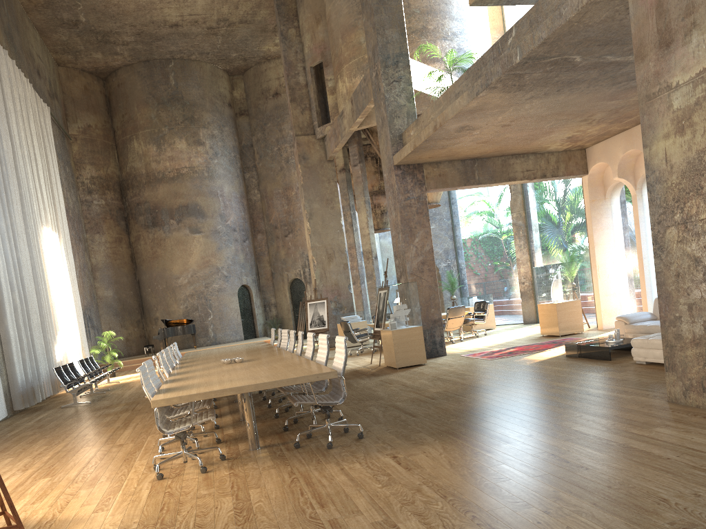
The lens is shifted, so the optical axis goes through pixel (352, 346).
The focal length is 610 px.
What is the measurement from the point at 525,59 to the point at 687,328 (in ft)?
12.1

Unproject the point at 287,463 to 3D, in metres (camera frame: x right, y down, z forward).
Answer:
(-0.59, 1.05, 5.39)

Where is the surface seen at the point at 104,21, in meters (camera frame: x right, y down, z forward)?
(-8.18, -10.72, 19.95)

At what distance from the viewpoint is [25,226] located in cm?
1451

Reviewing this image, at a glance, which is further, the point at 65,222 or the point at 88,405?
the point at 65,222

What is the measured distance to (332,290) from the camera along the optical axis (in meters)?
18.7

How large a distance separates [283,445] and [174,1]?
18.5m

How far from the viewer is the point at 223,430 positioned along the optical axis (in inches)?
293

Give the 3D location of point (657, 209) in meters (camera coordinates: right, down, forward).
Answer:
(2.77, -1.24, 5.51)

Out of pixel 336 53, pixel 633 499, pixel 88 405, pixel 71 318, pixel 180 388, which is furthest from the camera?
pixel 71 318

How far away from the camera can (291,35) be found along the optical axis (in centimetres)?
1819

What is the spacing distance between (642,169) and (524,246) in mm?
5509

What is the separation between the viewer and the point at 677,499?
11.2 ft

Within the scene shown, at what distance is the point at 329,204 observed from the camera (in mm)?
18580

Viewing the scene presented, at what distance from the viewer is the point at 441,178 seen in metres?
12.0

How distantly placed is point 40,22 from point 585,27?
63.9 feet

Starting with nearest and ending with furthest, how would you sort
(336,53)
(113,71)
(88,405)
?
(88,405) → (336,53) → (113,71)

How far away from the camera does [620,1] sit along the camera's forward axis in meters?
5.82

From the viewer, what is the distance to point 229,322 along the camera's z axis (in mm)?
24521

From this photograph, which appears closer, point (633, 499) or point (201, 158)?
point (633, 499)

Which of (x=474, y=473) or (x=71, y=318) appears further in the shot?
(x=71, y=318)

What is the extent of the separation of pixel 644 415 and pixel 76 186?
22.6 metres

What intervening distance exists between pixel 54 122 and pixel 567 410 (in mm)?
20807
